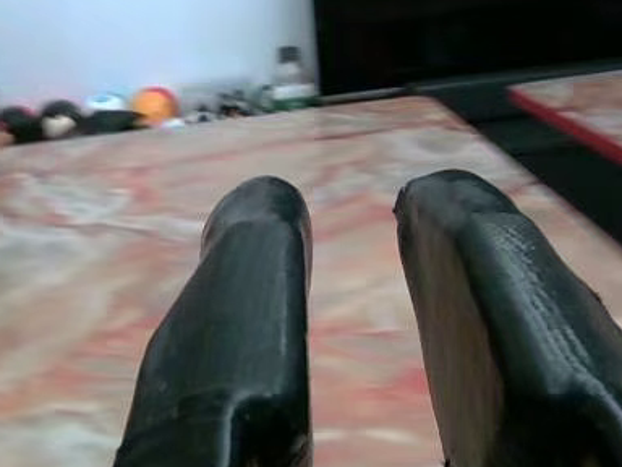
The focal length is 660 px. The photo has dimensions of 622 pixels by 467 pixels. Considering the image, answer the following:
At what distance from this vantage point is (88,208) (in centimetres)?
64.4

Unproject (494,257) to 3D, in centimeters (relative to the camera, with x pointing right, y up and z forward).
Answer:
(2.0, -0.3, 7.2)

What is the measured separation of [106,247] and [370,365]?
0.932ft

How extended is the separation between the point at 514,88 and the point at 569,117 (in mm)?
155

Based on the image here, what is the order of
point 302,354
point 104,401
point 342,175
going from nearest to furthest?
point 302,354 → point 104,401 → point 342,175

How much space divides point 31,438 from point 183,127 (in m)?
0.631

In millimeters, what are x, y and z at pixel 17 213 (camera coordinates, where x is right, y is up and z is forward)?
(-307, 21, 649)

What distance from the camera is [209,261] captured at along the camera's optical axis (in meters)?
0.076

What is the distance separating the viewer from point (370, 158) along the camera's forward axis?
2.361ft

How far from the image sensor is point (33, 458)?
327mm

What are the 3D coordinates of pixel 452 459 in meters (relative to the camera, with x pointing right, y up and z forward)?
(0.018, -0.028, 0.083)

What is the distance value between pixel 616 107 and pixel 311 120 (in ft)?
1.252

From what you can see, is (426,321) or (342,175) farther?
(342,175)

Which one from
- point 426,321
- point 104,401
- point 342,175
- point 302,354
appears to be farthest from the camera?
point 342,175

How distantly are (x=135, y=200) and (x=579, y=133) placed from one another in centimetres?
50.5

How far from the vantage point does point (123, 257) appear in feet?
1.741

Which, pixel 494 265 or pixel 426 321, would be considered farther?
pixel 426 321

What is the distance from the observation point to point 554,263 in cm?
7.3

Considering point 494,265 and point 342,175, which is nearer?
point 494,265

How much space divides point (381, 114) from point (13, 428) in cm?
65.3

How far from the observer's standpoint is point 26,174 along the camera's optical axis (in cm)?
79.5

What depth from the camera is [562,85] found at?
913mm

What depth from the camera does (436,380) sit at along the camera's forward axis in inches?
3.51
